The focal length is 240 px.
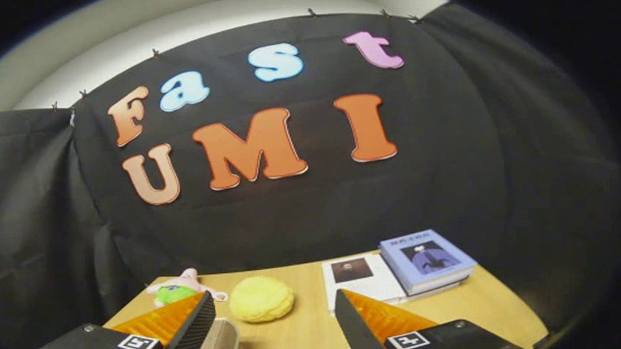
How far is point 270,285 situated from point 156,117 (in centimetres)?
93.6

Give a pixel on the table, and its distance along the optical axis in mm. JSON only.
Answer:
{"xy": [313, 338], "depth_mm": 408}

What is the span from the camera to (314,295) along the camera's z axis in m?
0.598

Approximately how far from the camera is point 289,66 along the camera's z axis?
87.8cm

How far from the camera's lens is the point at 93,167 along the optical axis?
91.2 centimetres

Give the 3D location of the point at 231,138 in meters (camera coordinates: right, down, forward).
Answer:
(-0.302, -0.170, 0.904)

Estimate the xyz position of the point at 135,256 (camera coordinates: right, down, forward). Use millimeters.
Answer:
(-938, 478, 972)

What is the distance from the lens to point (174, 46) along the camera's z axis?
86.3 centimetres

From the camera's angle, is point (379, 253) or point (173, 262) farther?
point (173, 262)

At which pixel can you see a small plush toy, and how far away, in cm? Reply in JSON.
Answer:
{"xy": [177, 291], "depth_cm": 54.4}

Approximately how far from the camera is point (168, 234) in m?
0.955

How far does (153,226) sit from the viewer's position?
95.5cm

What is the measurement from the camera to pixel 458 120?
35.01 inches

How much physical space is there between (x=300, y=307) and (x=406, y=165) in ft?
2.317

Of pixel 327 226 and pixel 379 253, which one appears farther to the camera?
pixel 327 226

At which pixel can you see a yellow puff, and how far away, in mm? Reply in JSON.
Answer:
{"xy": [261, 300], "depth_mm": 469}

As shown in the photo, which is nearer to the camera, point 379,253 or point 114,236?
point 379,253

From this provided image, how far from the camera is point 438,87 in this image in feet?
2.887

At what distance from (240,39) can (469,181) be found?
47.16 inches

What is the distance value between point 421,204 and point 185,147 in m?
1.016
